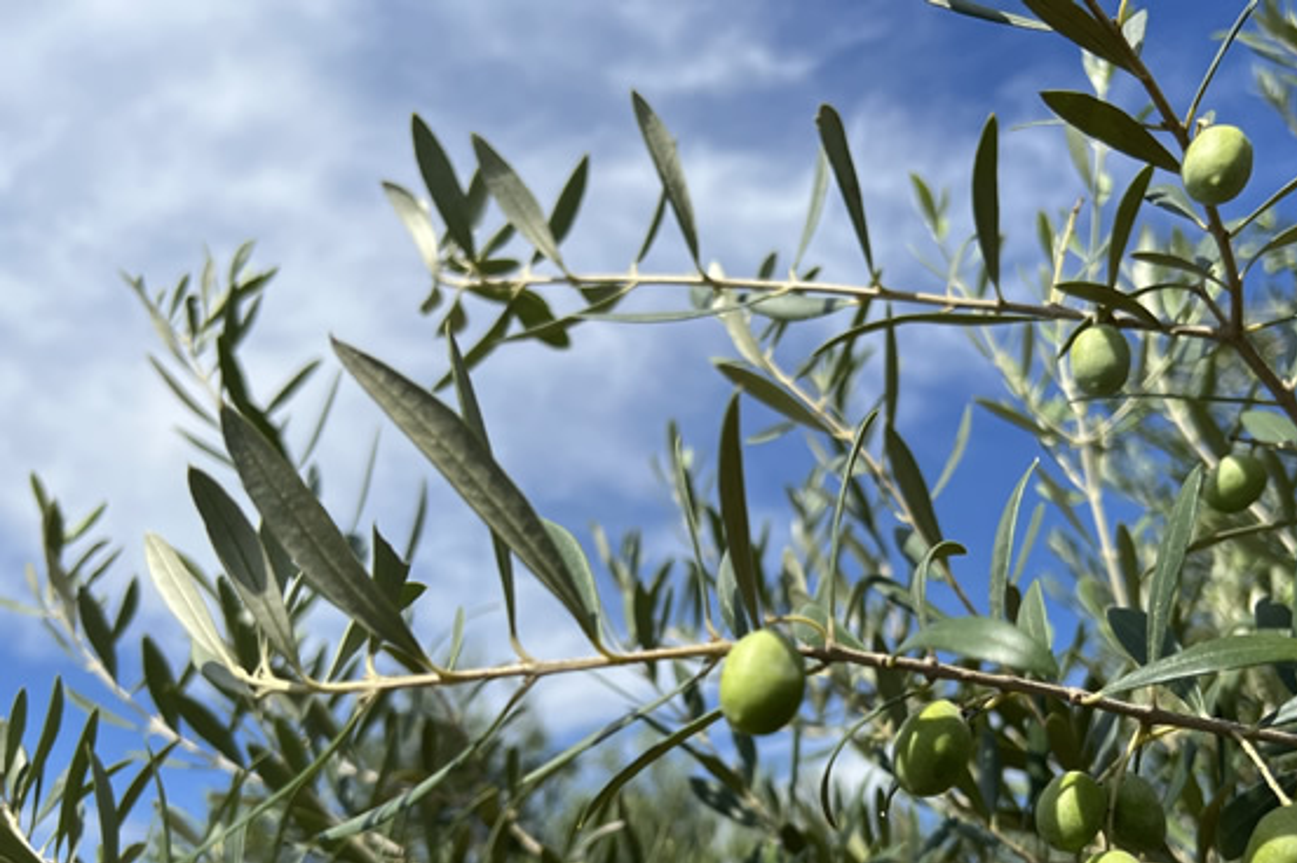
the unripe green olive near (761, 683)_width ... 0.6 inches.
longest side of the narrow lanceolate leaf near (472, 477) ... 2.8 inches.
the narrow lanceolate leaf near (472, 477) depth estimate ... 14.2 inches.
